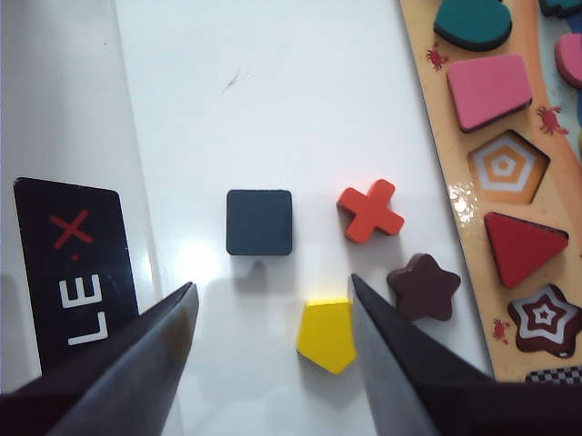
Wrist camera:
the dark brown star real width (mm):
35
the yellow pentagon z distance from camera (mm):
207
the cube width (real) (mm):
33
